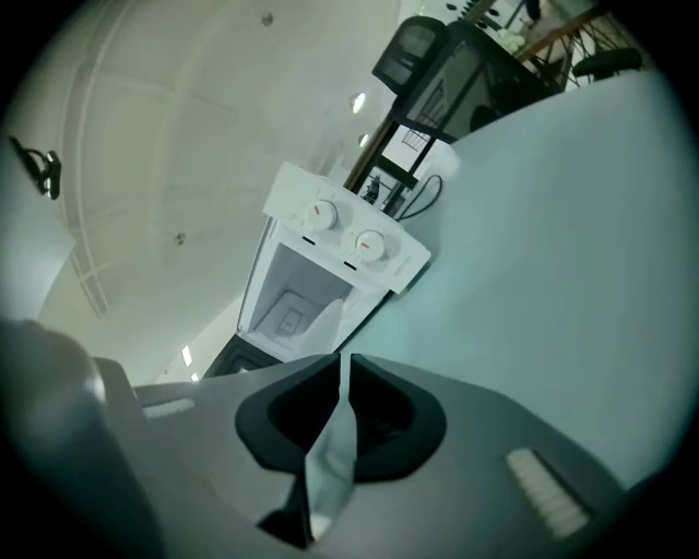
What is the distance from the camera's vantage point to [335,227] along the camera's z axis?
0.699 feet

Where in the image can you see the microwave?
[328, 274]

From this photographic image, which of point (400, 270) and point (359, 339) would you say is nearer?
point (400, 270)

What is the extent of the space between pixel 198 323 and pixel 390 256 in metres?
3.204

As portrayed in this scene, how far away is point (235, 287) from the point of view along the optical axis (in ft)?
9.575

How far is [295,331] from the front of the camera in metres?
0.490

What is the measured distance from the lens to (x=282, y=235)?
25.1 cm

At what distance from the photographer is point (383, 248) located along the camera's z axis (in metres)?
0.212

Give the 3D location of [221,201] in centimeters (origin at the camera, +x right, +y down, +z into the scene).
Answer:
(-238.4, -141.7, 254.4)

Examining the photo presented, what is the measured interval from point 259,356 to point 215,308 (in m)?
2.970

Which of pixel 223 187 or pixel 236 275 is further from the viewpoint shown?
pixel 236 275

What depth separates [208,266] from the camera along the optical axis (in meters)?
2.625

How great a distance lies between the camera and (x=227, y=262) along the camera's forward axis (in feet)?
9.794

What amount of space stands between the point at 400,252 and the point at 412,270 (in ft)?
0.108

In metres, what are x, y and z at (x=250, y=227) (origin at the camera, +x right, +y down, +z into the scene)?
(-2.413, -1.215, 3.735)

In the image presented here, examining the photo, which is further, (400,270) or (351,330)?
(351,330)

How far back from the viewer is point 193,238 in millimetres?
2401

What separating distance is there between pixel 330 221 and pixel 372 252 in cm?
6.8
